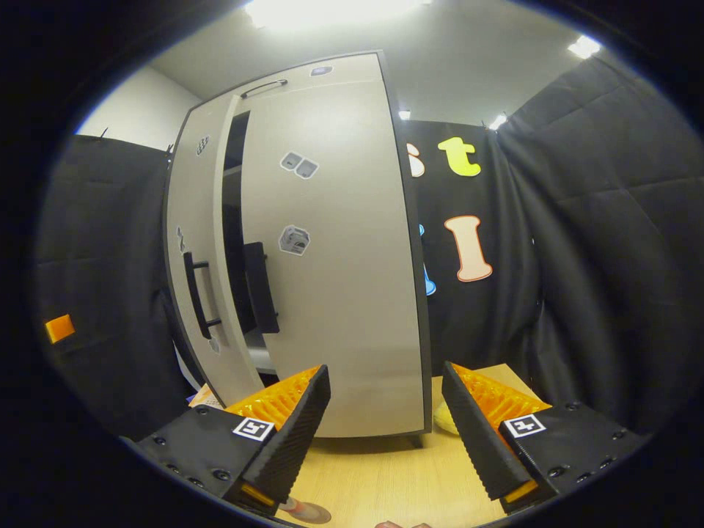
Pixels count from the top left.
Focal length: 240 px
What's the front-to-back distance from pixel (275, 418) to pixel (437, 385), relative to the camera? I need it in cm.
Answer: About 63.6cm
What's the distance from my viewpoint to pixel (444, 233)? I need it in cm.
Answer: About 93.2cm
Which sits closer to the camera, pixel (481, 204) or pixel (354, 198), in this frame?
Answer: Pixel (354, 198)
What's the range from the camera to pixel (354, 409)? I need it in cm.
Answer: About 33.2cm
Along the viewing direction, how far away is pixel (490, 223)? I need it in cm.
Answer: About 95.1cm
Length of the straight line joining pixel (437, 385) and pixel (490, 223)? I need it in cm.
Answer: About 85.0cm
